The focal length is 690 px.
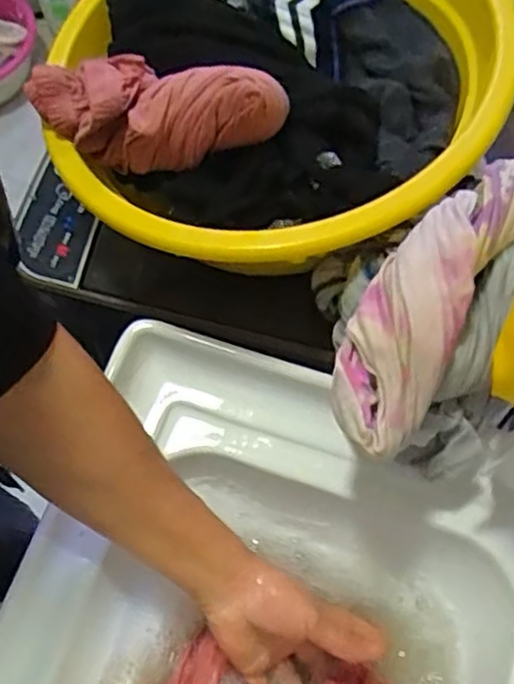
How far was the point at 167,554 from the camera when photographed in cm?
44.9

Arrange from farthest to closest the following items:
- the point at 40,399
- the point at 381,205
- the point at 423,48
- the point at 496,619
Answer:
the point at 423,48 → the point at 496,619 → the point at 381,205 → the point at 40,399

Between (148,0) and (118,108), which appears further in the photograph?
(148,0)

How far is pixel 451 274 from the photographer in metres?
0.434

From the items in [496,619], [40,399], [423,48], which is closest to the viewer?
[40,399]

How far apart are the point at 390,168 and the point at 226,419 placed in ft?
0.768

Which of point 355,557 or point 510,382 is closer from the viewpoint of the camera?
point 510,382

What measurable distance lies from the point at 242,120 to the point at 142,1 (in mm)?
164

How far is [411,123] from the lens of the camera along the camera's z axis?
0.557 metres

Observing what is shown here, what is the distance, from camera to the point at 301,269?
576mm

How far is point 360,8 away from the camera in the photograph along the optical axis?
0.602m

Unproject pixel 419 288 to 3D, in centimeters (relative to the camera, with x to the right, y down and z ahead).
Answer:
(10.0, -3.2, 43.4)

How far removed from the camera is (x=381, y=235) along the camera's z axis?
1.655 ft

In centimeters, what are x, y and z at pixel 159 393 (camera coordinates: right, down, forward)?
(-8.1, 4.3, 56.6)

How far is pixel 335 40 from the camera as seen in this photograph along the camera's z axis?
0.594 meters

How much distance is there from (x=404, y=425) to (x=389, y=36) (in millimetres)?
343

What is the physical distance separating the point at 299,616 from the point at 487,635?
0.551ft

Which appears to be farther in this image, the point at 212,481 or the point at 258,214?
the point at 212,481

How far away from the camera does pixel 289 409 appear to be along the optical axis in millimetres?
563

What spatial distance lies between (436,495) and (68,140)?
396 mm

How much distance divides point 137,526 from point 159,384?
154 millimetres

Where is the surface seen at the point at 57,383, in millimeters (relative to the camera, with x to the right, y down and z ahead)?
(-119, 25, 403)

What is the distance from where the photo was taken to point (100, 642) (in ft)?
1.759
